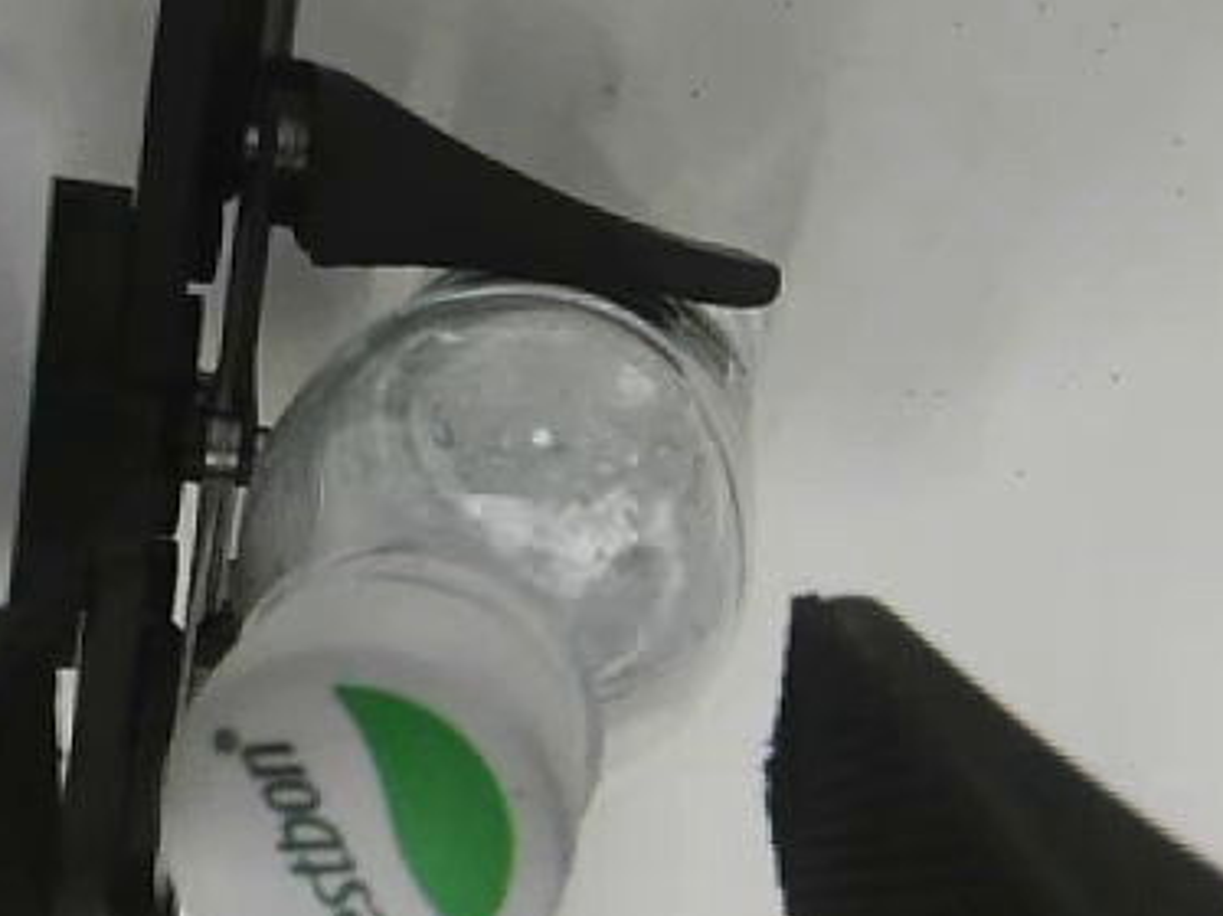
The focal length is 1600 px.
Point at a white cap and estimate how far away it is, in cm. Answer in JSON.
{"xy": [380, 770], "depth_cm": 10.9}
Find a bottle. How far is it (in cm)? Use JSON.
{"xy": [488, 574], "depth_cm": 12.2}
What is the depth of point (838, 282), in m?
0.28
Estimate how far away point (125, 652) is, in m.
0.20
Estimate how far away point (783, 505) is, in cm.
28.4
